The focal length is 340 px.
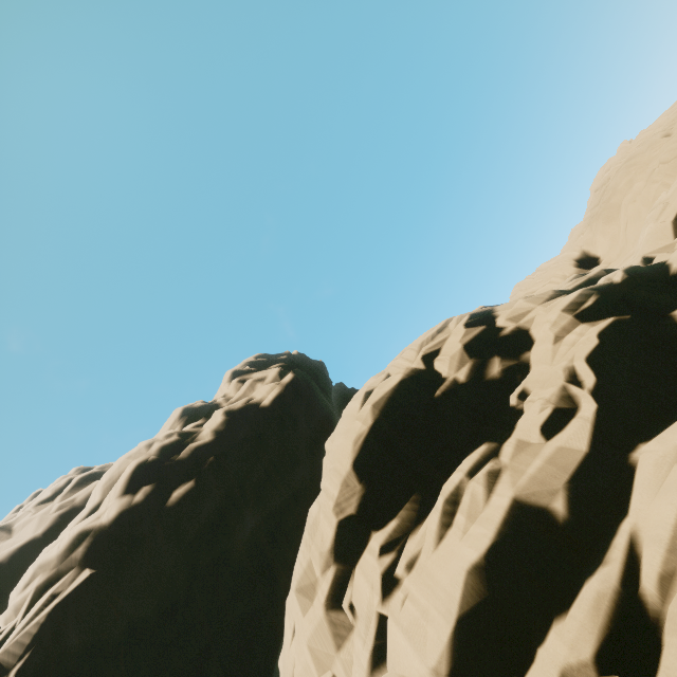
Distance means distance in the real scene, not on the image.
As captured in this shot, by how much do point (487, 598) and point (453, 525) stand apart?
2033mm

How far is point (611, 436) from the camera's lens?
31.7 feet

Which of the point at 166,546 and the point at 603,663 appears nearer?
the point at 603,663

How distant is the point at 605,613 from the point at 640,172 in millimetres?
28756

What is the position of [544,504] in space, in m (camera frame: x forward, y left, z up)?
(8.71, -5.29, -4.26)

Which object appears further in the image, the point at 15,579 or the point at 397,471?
the point at 15,579

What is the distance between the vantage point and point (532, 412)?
35.4 feet

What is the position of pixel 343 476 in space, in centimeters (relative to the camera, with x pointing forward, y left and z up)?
(1209, -17, -493)

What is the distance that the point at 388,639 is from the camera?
868 cm

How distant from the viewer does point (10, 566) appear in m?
33.3

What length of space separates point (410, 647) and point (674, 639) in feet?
16.6

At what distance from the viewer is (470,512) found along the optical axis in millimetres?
9367

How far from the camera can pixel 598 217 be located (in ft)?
90.3

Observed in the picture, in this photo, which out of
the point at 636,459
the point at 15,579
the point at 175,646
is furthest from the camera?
the point at 15,579

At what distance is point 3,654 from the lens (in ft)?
59.6

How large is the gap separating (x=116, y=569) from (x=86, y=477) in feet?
90.4

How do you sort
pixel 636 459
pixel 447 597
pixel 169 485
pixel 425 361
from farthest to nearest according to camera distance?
1. pixel 169 485
2. pixel 425 361
3. pixel 636 459
4. pixel 447 597

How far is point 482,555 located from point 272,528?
2059cm

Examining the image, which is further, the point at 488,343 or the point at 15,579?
the point at 15,579

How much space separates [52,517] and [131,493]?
19.4 m

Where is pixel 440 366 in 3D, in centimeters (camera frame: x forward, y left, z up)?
(1495, -451, -124)

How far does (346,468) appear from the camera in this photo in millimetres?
12203

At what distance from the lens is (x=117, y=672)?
17750 mm
